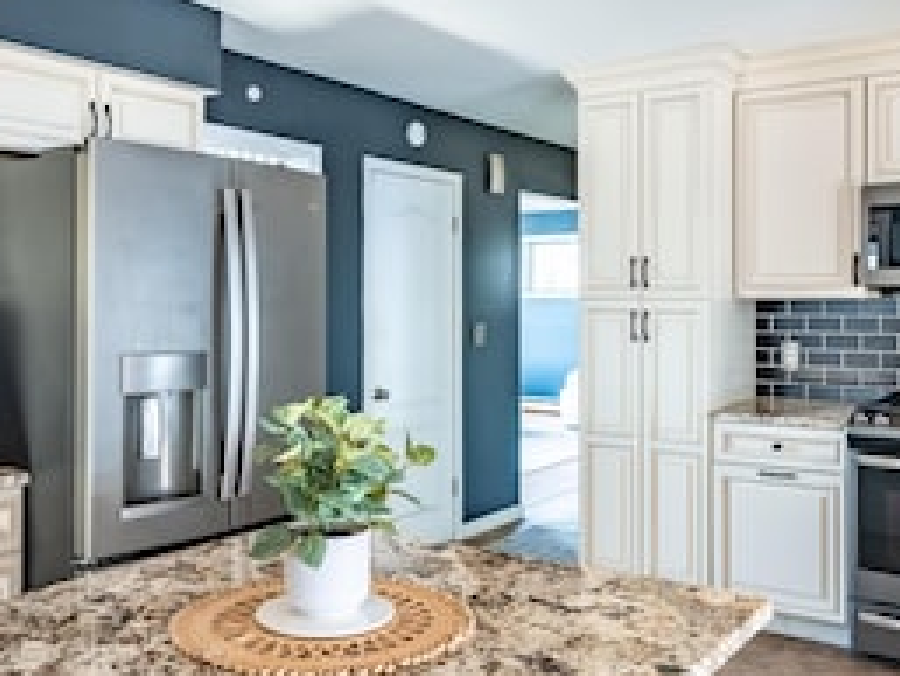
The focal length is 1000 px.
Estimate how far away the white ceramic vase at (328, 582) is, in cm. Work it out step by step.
Opposite edges: (329, 534), (329, 623)
Real size ≈ 12.6 cm
Size in the image = 623 - 534 = 89 px
Distance = focal length · real size / size in the image = 1000 · 12.6 / 89 = 141.6 cm
